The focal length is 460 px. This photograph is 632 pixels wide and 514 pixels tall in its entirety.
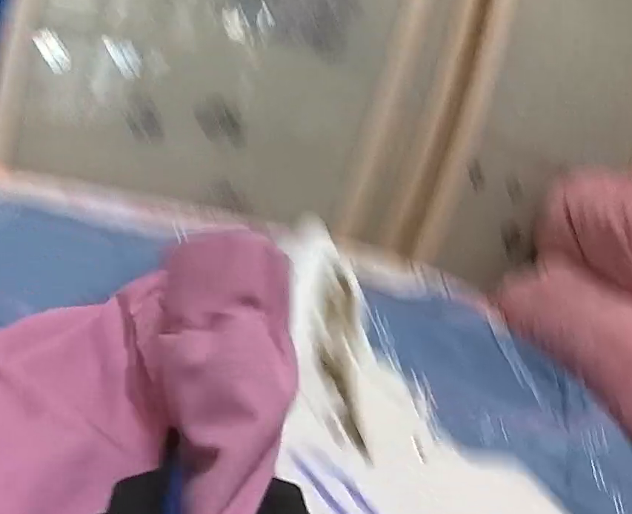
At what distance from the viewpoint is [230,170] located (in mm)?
932

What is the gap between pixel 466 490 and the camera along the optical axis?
34.6 cm

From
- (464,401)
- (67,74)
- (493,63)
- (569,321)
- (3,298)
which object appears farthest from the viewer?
(493,63)

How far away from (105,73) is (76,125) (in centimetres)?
12.2

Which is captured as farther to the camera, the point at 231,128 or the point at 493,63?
the point at 493,63

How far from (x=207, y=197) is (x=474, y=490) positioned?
768 mm

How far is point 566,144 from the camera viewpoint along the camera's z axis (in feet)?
3.817

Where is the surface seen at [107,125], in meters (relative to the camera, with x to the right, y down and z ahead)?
(-0.398, -0.275, 0.816)

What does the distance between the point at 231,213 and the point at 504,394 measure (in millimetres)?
647

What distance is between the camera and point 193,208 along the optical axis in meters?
0.935

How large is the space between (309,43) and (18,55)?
58.4 cm

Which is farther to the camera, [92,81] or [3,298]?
[92,81]

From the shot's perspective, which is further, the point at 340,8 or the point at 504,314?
the point at 504,314

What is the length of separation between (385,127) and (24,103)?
76.0 cm

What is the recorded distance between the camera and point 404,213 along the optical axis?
3.683ft

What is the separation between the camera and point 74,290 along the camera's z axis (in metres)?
0.430

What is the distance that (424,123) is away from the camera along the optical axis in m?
1.052

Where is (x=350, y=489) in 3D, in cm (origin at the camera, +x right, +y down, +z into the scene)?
(3.2, 16.8, 30.5)

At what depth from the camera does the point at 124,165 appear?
857 millimetres

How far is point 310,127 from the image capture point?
0.949 meters

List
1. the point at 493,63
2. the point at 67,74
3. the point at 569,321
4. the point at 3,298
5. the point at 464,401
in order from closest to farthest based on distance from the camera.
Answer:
the point at 3,298 < the point at 464,401 < the point at 67,74 < the point at 569,321 < the point at 493,63

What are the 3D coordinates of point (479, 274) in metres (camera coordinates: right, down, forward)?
(0.466, 0.036, 1.232)

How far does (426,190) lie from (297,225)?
1.145ft
